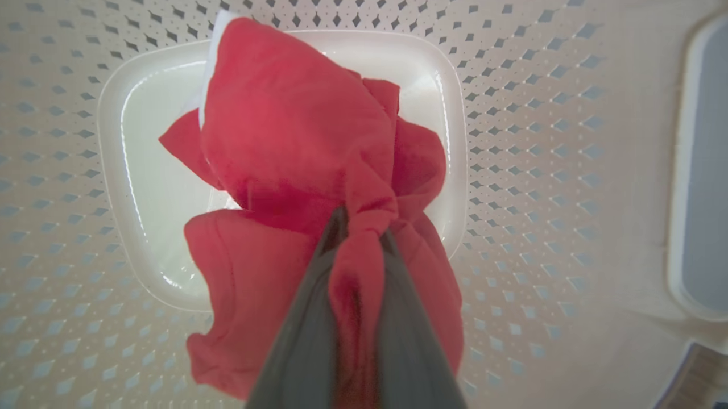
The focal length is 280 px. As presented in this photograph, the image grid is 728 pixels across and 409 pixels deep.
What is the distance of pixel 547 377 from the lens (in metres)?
0.127

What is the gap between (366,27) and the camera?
0.177 metres

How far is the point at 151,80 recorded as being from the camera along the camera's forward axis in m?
0.186

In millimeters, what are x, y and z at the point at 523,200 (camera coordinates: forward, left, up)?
(166, -96, -3)

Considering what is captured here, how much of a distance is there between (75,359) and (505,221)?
0.842 feet

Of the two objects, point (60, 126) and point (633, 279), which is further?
point (60, 126)

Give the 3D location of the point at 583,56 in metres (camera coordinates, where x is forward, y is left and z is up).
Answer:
(0.118, -0.096, 0.061)

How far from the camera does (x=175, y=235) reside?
20.8 cm

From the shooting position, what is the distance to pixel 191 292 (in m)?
0.211

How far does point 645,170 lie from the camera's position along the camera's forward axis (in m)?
0.107

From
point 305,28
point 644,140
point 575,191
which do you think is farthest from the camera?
point 305,28

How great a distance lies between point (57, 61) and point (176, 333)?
17.3 cm

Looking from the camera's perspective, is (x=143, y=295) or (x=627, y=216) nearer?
(x=627, y=216)

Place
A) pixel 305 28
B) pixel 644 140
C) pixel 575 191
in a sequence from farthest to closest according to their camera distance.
pixel 305 28 → pixel 575 191 → pixel 644 140

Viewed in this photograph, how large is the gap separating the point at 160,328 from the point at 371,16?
24.2 cm

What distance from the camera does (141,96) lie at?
18.6 cm

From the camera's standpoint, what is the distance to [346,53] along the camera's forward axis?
0.193 metres

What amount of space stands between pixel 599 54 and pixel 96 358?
0.947 feet

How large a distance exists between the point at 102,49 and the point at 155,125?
55 millimetres

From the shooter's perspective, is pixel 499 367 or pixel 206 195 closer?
pixel 499 367

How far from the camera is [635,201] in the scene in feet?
0.364

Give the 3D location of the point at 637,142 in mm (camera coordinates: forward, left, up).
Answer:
(107, -110, 22)

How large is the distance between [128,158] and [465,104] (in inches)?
9.37
